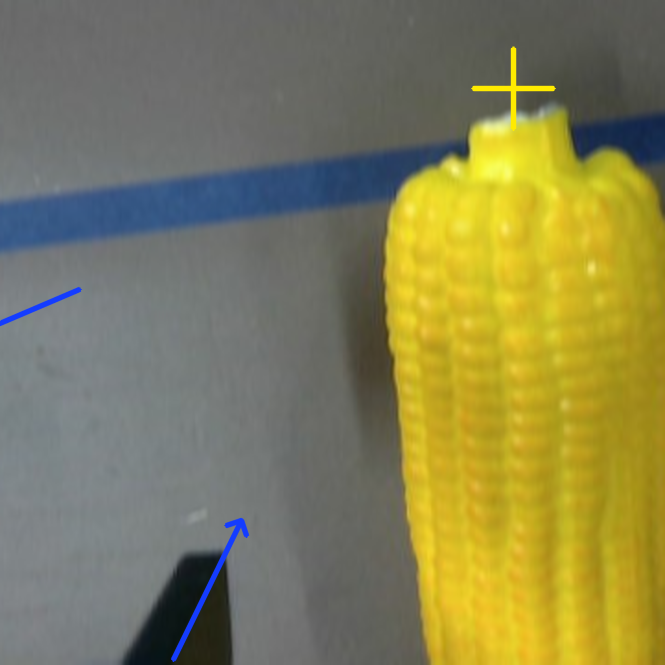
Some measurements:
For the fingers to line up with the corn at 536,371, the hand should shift 0.7cm right.
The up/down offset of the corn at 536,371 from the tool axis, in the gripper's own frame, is 4.3cm up.
